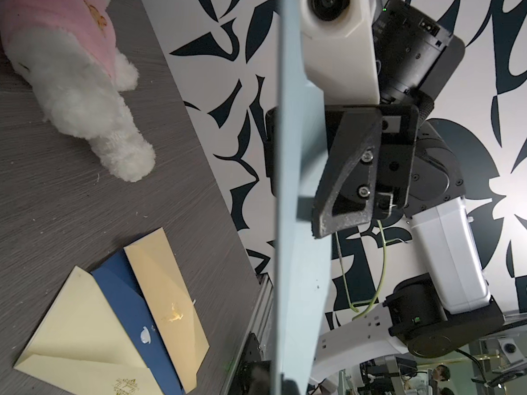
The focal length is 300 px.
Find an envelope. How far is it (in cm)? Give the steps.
Position in the image: (179, 322)
Edges: (143, 237), (198, 368)
Size in the image = √((198 - 143)² + (368 - 237)²) = 142 px
Physical size ≈ 20.9 cm
Distance = focal length × physical size / size in the image = 300 × 20.9 / 142 = 44.2 cm
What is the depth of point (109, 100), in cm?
27.5
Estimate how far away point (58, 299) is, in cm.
31.3
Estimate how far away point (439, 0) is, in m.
0.570
